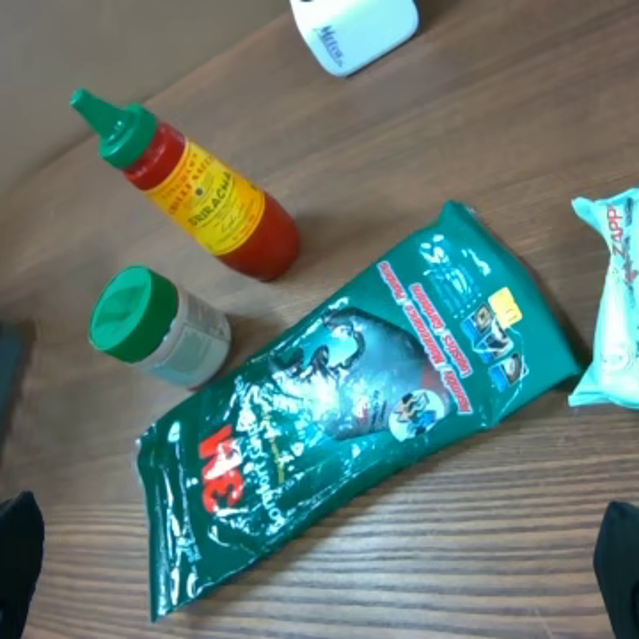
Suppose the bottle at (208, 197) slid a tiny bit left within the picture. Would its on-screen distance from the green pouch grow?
yes
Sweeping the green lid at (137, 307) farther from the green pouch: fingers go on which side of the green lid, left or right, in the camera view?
right
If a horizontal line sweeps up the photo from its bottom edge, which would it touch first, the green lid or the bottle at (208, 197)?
the green lid
